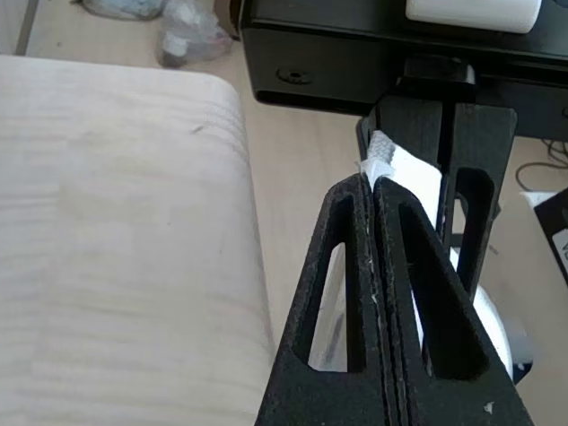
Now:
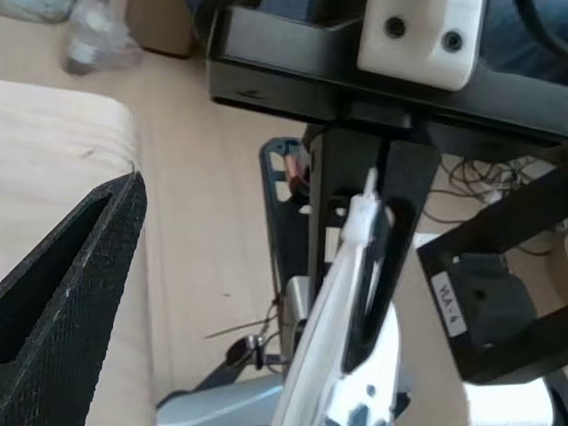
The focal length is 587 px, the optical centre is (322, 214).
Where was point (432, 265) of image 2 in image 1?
[553, 223]
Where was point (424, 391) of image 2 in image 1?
[549, 353]
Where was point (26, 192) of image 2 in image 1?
[145, 167]
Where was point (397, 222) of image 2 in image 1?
moved
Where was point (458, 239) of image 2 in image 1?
out of view
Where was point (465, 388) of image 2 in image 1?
out of view
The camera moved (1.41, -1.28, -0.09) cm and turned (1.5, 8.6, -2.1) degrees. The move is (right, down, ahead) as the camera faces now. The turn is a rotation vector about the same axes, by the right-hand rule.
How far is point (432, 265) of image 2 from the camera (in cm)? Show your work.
Match in image 1: (553, 223)
Lens distortion: small
Corrected for the turn = (553, 223) rotated by (-1.5, -8.6, 2.1) degrees = (456, 244)
Disparity in x = 456 - 432 = 24 px
Pixels from centre = 456 - 322 = 134 px
Depth = (focal length * move right - pixels from centre * move ahead) / disparity = (587 * 1.41 - 134 * (-0.09)) / 24 = (827.67 - (-12.06)) / 24 = 839.73 / 24 = 35.0 cm
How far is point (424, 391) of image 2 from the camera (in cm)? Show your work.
Match in image 1: (549, 353)
Lens distortion: small
Corrected for the turn = (549, 353) rotated by (-1.5, -8.6, 2.1) degrees = (449, 369)
Disparity in x = 449 - 424 = 25 px
Pixels from centre = 449 - 322 = 127 px
Depth = (focal length * move right - pixels from centre * move ahead) / disparity = (587 * 1.41 - 127 * (-0.09)) / 25 = (827.67 - (-11.43)) / 25 = 839.1 / 25 = 33.6 cm
